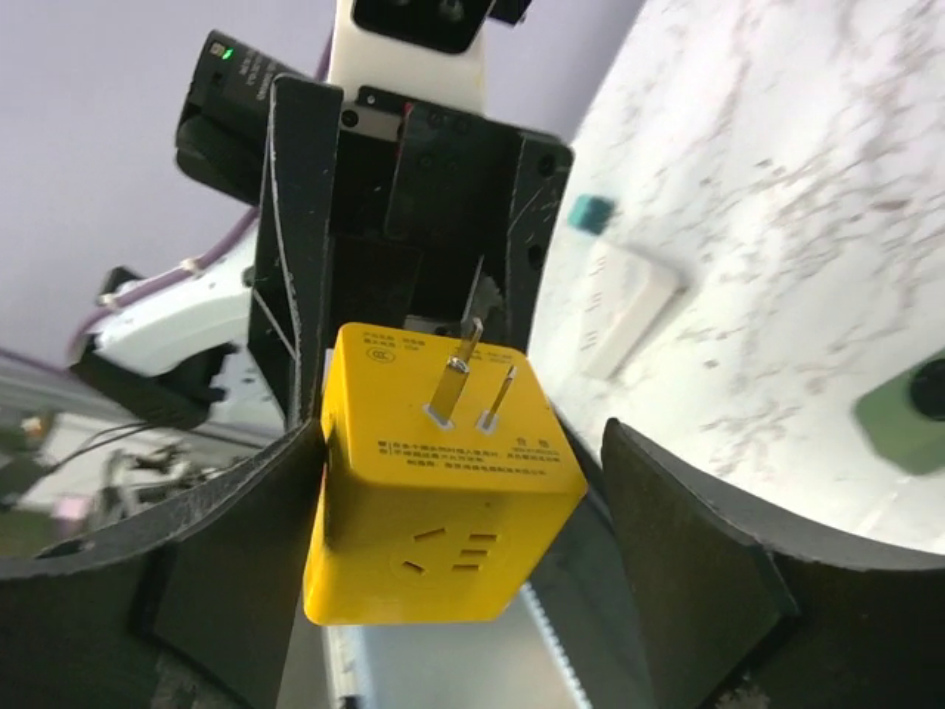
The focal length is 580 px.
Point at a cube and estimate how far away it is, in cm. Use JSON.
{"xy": [436, 473], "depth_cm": 12.8}
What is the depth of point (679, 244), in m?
0.56
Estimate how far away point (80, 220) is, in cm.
70.7
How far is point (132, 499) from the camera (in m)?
0.76
